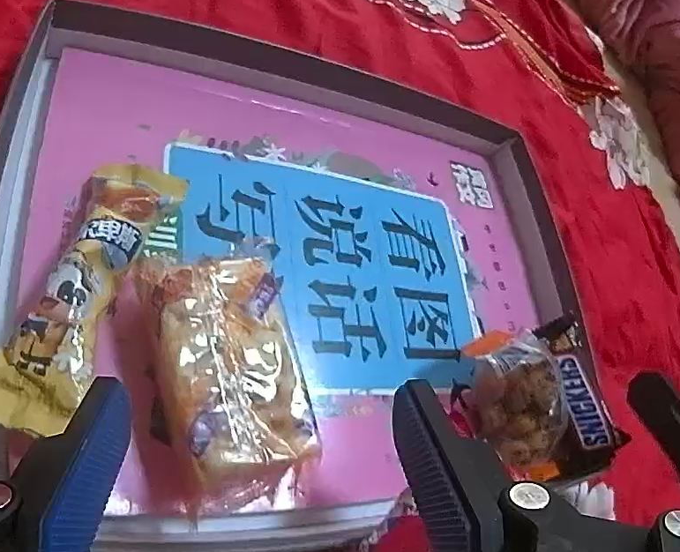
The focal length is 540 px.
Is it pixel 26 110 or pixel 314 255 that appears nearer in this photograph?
pixel 26 110

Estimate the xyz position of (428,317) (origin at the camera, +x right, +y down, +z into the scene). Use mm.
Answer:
(45, 21, 276)

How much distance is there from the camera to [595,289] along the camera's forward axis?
37.5 cm

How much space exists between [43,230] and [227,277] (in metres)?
0.08

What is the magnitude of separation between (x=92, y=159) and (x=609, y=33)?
28.92 inches

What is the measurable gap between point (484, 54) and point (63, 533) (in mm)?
457

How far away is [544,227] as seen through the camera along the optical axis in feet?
1.08

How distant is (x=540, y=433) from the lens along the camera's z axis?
240 millimetres

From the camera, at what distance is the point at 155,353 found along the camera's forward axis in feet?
0.59

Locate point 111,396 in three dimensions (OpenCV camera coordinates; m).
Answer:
(-0.046, 0.025, 0.104)

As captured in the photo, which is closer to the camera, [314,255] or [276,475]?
[276,475]

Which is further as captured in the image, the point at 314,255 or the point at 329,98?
the point at 329,98

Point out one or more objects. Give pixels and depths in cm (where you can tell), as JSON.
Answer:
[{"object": "clear-wrapped orange cracker pack", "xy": [229, 380]}, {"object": "yellow packet", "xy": [70, 313], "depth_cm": 15.2}, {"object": "shallow grey box", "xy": [3, 208], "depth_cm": 17.5}]

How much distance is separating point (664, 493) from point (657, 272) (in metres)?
0.22

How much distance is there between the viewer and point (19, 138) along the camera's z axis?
7.41 inches

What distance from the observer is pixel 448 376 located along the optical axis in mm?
267

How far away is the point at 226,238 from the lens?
0.759 feet

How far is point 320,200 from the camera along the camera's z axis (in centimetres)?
26.8
